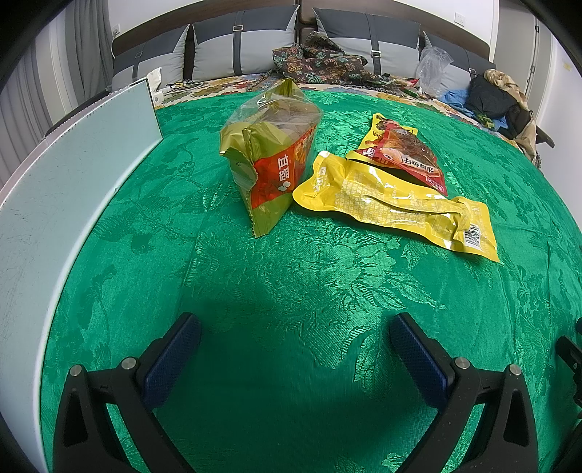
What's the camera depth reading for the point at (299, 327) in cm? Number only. 11
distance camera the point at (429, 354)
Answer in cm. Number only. 7
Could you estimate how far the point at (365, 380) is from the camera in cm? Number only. 9
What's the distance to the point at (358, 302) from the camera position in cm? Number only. 12
